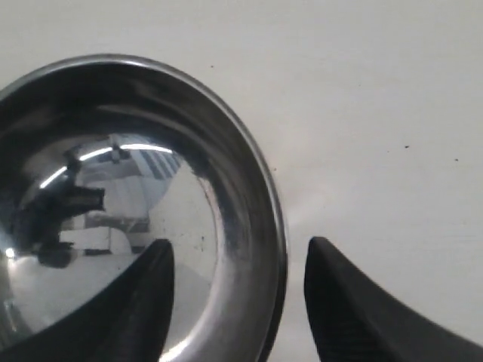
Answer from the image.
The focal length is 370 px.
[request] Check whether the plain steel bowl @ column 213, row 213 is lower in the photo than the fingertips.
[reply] no
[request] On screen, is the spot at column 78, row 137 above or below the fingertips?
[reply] above
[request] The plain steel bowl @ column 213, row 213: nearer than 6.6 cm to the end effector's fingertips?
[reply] yes
